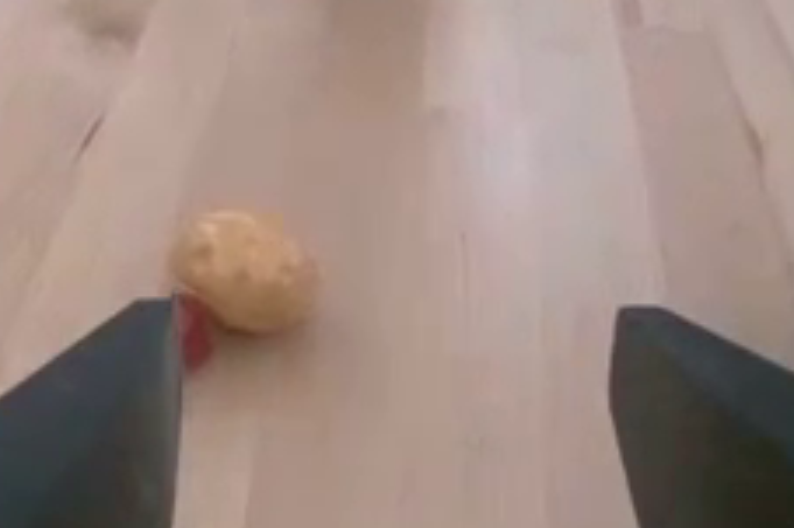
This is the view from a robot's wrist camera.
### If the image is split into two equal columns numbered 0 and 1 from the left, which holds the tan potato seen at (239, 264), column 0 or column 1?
column 0

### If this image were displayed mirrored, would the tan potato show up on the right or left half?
right

